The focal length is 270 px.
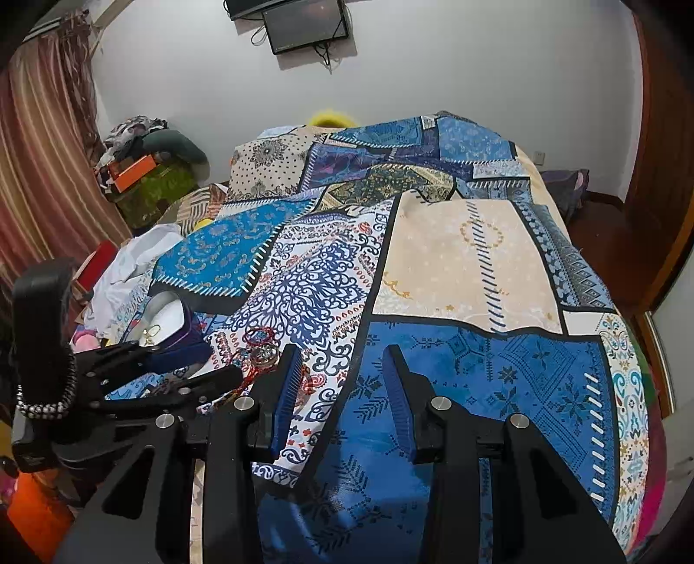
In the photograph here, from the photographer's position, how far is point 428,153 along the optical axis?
0.57 m

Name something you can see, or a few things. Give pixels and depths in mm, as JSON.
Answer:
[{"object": "tin", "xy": [169, 321], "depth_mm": 272}, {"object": "bed", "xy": [469, 260], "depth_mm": 245}]

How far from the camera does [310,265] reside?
0.793 ft

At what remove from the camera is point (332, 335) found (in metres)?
0.19

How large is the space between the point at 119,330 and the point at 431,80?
5.139ft

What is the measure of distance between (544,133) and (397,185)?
4.658 feet

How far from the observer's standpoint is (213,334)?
21.9 cm

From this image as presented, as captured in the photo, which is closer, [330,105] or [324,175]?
[324,175]

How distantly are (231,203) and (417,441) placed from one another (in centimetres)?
69.6

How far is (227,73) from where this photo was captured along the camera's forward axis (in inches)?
42.36

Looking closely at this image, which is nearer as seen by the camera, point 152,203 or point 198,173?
point 152,203

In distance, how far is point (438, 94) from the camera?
3.467 feet

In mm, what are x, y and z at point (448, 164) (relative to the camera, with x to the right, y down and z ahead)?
(239, -265, 504)

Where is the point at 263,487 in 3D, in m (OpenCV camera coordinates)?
(-0.038, 0.101, 0.103)

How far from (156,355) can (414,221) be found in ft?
0.93

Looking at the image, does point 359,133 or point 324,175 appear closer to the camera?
point 324,175

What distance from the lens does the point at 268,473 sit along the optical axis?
0.11m

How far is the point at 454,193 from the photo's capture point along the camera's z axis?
0.38 meters
